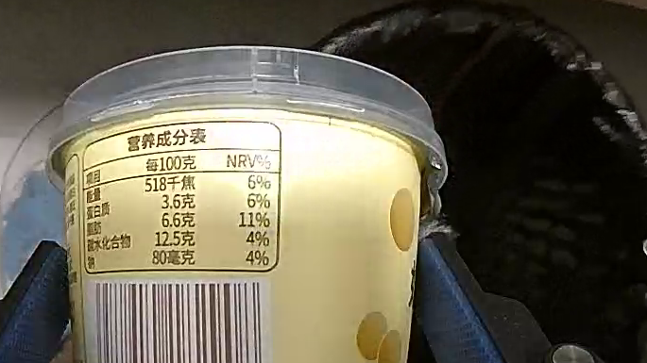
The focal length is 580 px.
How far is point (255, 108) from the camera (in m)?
0.091
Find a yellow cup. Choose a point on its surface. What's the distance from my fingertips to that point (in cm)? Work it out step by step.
Where the fingertips would meet: pixel (238, 259), depth ≈ 13.1 cm
Yellow cup: pixel (246, 193), depth ≈ 8.8 cm
Ahead = object depth - fingertip depth = 8.8 - 13.1 = -4.3 cm
Right of the fingertips ≈ 0.1 cm
Down from the fingertips ≈ -2.2 cm
Total distance = √(ahead² + right² + down²) = √((-4.3)² + 0.1² + (-2.2)²) = 4.8 cm
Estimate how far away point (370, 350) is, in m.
0.088
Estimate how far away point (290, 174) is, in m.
0.089
